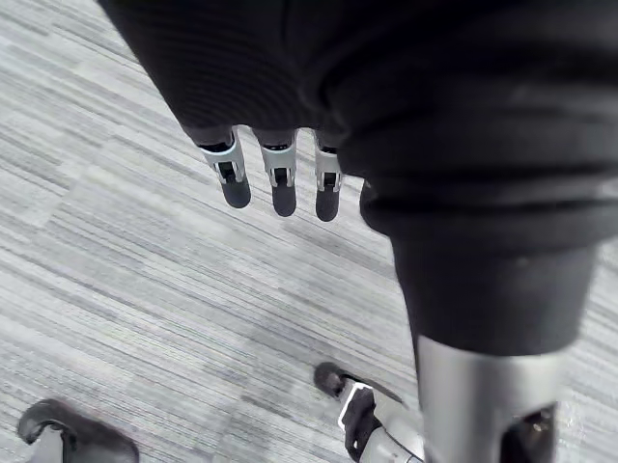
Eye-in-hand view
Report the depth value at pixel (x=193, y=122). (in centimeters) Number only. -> 9.1
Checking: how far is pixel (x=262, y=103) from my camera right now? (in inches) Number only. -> 3.1
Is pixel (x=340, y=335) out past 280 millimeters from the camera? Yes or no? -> yes
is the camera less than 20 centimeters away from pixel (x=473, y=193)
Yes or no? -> yes
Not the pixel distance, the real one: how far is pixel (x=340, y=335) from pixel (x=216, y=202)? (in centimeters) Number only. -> 37.8
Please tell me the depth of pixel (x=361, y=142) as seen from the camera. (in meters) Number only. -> 0.068
